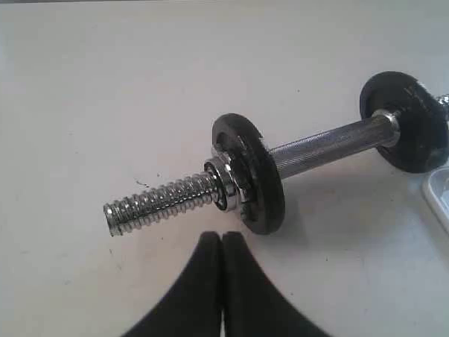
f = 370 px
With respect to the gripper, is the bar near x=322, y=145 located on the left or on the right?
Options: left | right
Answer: right
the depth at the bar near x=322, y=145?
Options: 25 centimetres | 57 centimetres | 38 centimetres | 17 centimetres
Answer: 25 centimetres
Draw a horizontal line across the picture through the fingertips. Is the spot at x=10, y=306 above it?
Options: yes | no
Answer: no
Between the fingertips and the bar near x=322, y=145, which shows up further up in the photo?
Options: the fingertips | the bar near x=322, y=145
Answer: the bar near x=322, y=145
